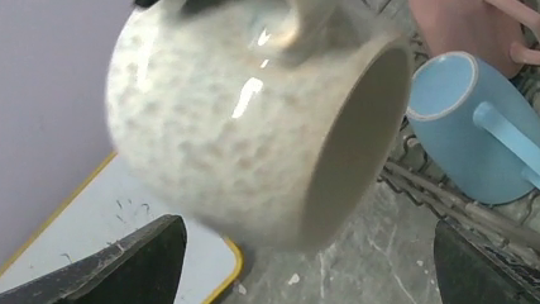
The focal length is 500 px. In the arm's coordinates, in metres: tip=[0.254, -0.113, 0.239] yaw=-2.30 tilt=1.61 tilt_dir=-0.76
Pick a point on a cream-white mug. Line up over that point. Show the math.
Cream-white mug: pixel (252, 130)
Spot straight below the gripper: (317, 232)
Gap right in the image ~ 0.003 m
Gap up in the image ~ 0.013 m
Image right, in the arm's axes = (cos(yaw), sin(yaw)) = (cos(-2.30), sin(-2.30)) = (-0.666, -0.746)
Image up, in the arm's axes = (-sin(yaw), cos(yaw)) = (0.746, -0.666)
Move = gap right * image right + gap up * image up = 0.003 * (-0.666, -0.746) + 0.013 * (0.746, -0.666) = (0.008, -0.011) m
New position = tip + move = (0.254, -0.113) + (0.008, -0.011) = (0.262, -0.124) m
Length of the move = sqrt(0.008**2 + (-0.011)**2) = 0.014 m
Already lined up (within 0.02 m)? 0.014 < 0.02, so yes
